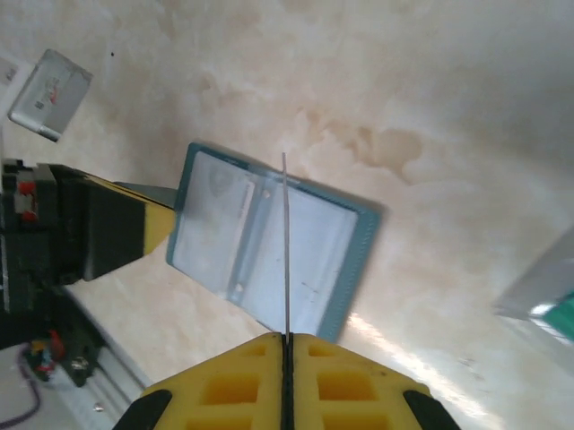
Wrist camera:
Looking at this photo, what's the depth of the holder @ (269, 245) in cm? roughly 23.8 cm
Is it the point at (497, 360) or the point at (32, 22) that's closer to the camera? the point at (497, 360)
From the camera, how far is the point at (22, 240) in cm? roughly 16.9 cm
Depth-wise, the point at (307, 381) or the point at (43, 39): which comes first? the point at (307, 381)
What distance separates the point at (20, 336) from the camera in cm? roughly 36.0 cm
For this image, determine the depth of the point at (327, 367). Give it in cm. roughly 7.2 cm
